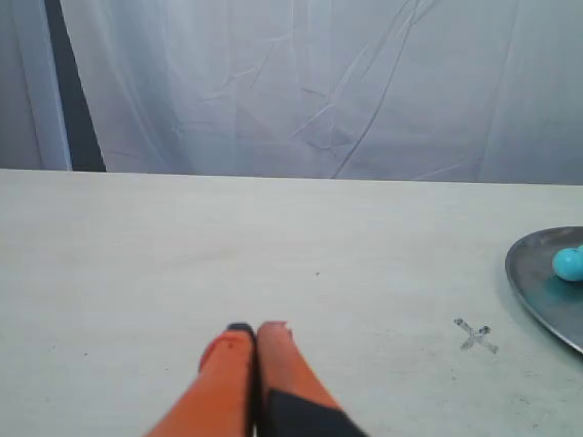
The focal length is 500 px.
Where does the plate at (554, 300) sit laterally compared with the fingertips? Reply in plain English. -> Looks like 27.1 cm to the right.
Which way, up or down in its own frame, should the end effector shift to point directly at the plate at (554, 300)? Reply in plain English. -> The gripper should go down.
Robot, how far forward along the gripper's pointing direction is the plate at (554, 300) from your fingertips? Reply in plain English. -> Estimated 30.8 cm.
